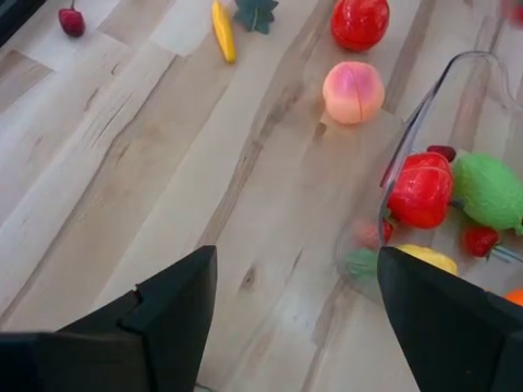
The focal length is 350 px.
1. Give the distance from the end effector fingertips to the strawberry located at 479,237. Give it in centimetres. Tell me briefly.
The strawberry located at 479,237 is located 24.3 centimetres from the end effector's fingertips.
